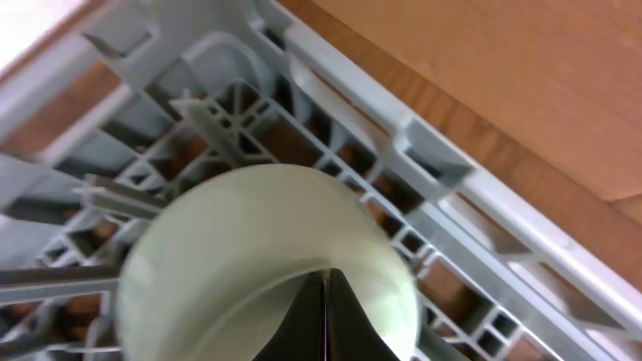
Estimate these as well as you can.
Prompt: What's the as-the-crow-flies distance from the surface at <35, 287> to the surface at <457, 111> (m)? A rough figure will do. Reply in plain English.
Response: The distance of the surface at <35, 287> from the surface at <457, 111> is about 0.26 m.

Prompt: Which is at less depth: the mint bowl at <241, 231> or the rack at <402, 140>? Reply in plain English.
Response: Between the mint bowl at <241, 231> and the rack at <402, 140>, the one that comes first in depth is the mint bowl.

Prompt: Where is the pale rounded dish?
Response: In the grey rack

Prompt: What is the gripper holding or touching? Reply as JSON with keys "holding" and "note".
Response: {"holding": "unclear", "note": "dark fingertips overlap the pale rounded dish, but a grip can't be confirmed"}

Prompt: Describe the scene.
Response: A pale, rounded cup or bowl sits in a grey rack with a grid base and upright prongs. The rack stands on a brown surface. Dark pointed gripper tips reach in from the bottom edge, in front of the dish.

Prompt: What's the distance between the mint bowl at <241, 231> and the rack at <402, 140> (m)? A rough figure will do. Reply in plain English.
Response: The estimated distance from the rack at <402, 140> to the mint bowl at <241, 231> is 0.08 m.

